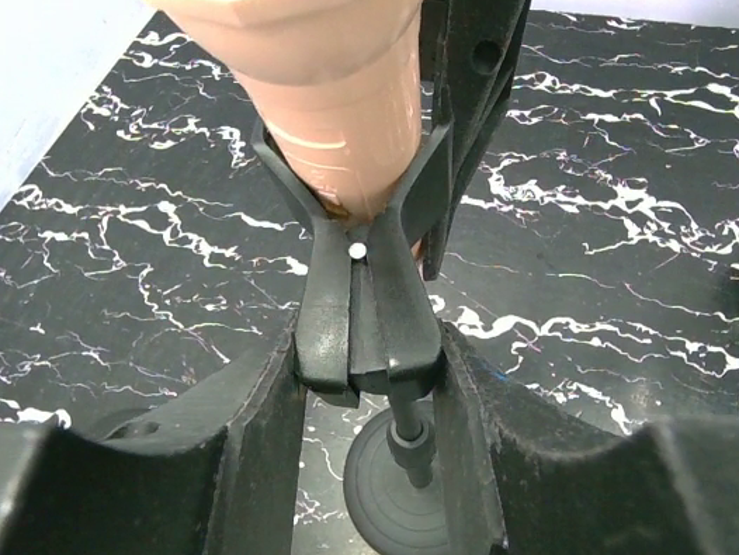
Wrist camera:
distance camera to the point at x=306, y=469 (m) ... 0.41
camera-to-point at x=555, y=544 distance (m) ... 0.06
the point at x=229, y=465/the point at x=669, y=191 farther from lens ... point at x=669, y=191
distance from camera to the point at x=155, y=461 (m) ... 0.04
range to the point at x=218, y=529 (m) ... 0.06
